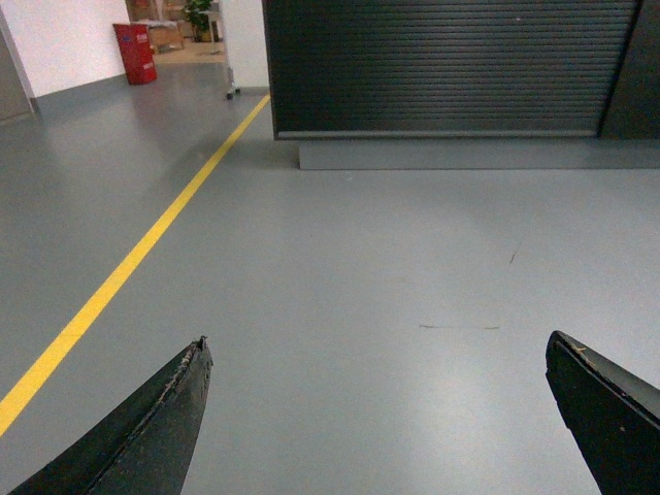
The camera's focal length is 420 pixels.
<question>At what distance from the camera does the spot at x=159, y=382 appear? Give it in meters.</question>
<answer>About 0.08 meters</answer>
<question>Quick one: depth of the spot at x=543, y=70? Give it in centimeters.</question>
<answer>About 163 centimeters</answer>
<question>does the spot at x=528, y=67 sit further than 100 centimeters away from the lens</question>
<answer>Yes</answer>
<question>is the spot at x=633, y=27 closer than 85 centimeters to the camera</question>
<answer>No</answer>
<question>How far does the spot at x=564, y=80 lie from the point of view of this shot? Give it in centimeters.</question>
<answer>About 164 centimeters</answer>
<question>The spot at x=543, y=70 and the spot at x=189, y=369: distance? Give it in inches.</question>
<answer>About 75 inches</answer>
